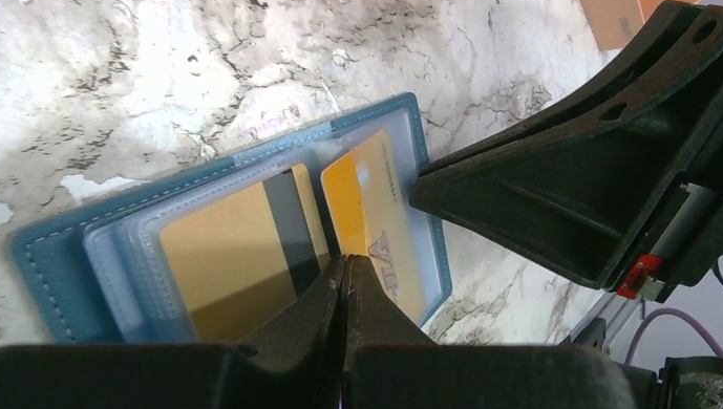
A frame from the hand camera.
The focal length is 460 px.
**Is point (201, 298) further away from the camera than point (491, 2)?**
No

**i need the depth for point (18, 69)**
Its depth is about 9.9 cm.

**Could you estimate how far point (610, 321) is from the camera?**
Approximately 50.3 cm.

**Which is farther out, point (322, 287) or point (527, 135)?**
That's point (527, 135).

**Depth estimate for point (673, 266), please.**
The camera is 15.5 cm from point (673, 266).

